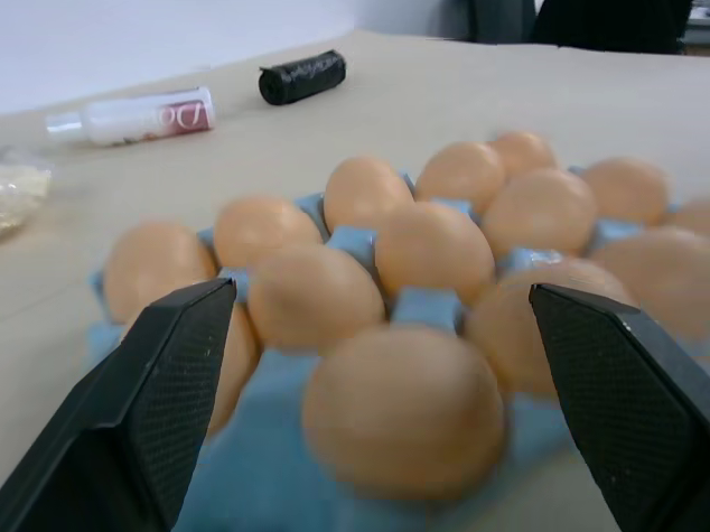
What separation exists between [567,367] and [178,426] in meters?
0.072

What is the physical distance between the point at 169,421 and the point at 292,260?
7.6cm

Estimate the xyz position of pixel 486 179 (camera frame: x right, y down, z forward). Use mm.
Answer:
(56, -37, 190)

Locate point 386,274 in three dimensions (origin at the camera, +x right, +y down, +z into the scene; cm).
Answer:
(1.1, 0.3, 14.8)

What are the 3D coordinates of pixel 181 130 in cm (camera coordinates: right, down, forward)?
(-16.0, -12.6, 40.7)

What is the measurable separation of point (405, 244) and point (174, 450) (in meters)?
0.098

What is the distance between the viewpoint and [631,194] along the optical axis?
17.8cm

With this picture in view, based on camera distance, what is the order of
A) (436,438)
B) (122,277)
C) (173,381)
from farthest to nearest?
(122,277)
(436,438)
(173,381)

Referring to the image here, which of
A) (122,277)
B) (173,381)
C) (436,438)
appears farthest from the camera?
(122,277)

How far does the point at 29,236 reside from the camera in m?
0.271

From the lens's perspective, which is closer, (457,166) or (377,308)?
(377,308)

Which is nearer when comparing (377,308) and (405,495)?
(405,495)

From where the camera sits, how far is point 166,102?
38.7 centimetres

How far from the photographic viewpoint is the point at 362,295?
137mm

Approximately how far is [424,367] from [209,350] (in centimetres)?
4.5

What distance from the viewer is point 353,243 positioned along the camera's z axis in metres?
0.163

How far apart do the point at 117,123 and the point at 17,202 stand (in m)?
0.142

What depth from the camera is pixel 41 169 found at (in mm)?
281

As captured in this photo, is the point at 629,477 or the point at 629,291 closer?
the point at 629,477

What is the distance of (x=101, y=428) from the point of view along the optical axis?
0.181 feet

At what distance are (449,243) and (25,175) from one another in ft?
0.897

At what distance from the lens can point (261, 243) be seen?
0.163 meters

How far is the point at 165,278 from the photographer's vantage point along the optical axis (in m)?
0.154
